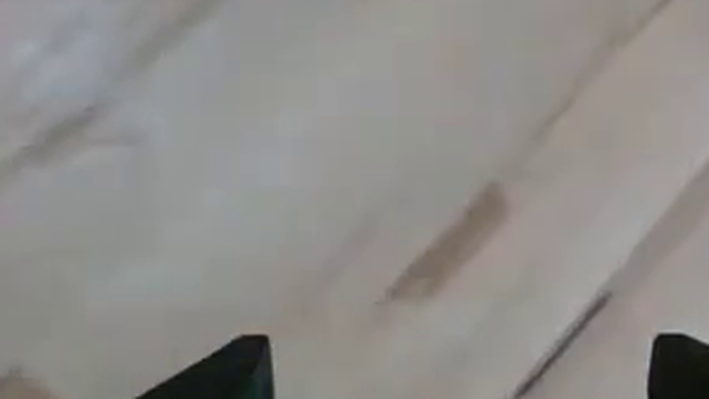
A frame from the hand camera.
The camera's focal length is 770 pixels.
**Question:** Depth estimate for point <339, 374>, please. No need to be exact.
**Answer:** about 19 cm

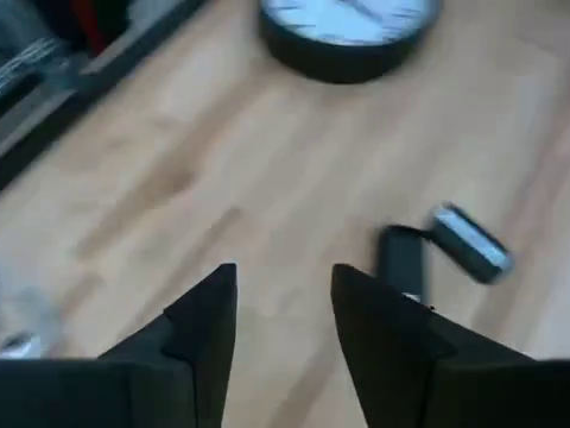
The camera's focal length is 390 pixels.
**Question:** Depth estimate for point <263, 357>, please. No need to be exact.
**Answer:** about 31 cm

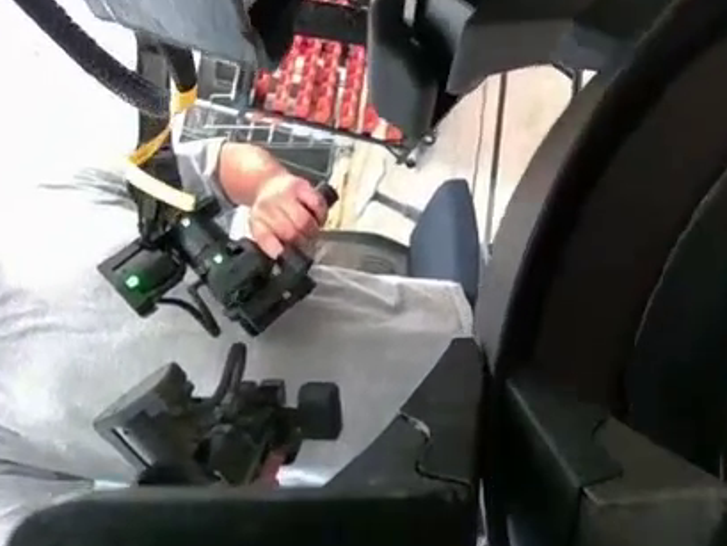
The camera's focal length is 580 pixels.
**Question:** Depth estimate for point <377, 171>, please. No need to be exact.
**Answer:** about 400 cm

